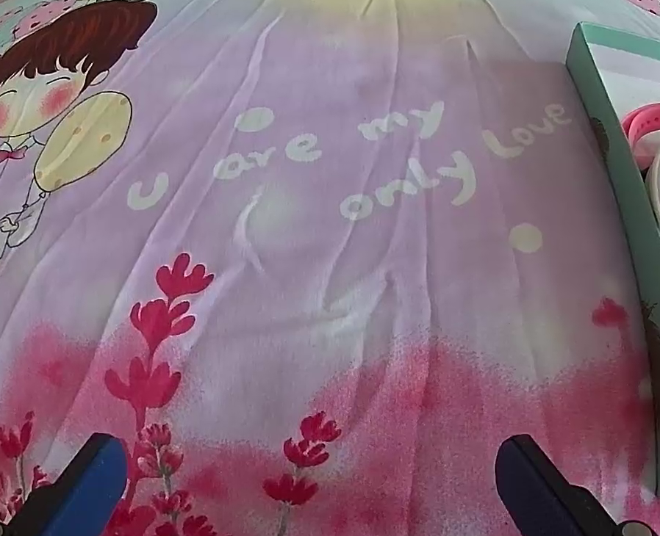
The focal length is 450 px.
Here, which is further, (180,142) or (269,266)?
(180,142)

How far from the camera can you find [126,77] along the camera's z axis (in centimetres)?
23.1

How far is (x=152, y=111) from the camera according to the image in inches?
8.54

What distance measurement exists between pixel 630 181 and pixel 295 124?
0.499 feet

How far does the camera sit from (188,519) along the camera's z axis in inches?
4.99

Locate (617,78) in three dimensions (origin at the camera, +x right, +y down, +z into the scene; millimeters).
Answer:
(168, -115, 209)

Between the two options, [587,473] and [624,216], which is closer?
[587,473]

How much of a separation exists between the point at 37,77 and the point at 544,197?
31.4 cm

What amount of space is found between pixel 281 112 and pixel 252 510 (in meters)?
0.173

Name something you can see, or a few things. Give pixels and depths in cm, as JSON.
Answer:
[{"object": "pink cartoon cloth", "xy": [237, 247], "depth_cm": 17.5}]

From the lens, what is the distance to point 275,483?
0.435ft

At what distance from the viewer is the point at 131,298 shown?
0.166 m

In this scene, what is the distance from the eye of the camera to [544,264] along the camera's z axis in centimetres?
16.4

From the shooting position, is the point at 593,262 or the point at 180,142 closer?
the point at 593,262

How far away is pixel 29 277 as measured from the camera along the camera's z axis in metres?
0.174

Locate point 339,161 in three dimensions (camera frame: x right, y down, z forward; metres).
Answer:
(0.004, -0.047, 0.193)

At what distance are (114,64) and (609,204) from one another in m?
0.282

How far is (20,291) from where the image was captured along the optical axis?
0.562 feet
